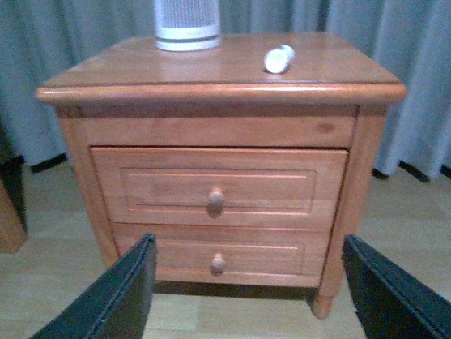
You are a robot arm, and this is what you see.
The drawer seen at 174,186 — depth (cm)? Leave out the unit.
51.3

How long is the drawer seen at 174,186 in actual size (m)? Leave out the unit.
0.379

